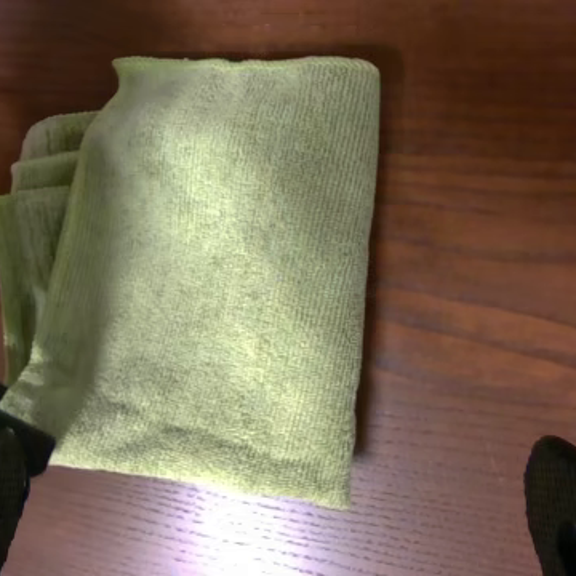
| jaw tips to the cloth @ (180,223) forward along the tool axis (cm) | 12.3 |
| the cloth @ (180,223) side relative to gripper (left/right) | left |
| wrist-cam vertical offset from the gripper axis to the cloth @ (180,223) (cm; use signs: + is down) | -0.9 |
